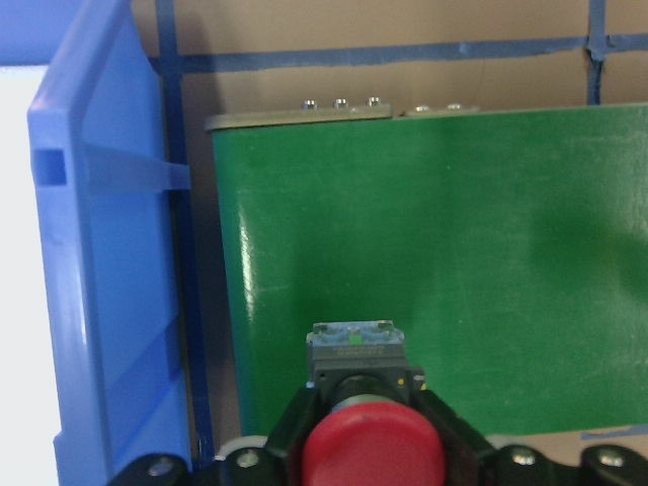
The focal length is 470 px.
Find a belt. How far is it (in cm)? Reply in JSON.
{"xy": [456, 254], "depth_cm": 21.1}
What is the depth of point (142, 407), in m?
0.199
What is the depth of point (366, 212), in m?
0.206
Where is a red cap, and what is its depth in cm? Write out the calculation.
Location: (375, 446)
Edges: (306, 442), (441, 442)
Apparent span = 441 - 306 = 135 px
Real span: about 3.5 cm
Distance = focal length * real span / apparent span = 470 * 3.5 / 135 = 12.2 cm
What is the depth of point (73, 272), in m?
0.136
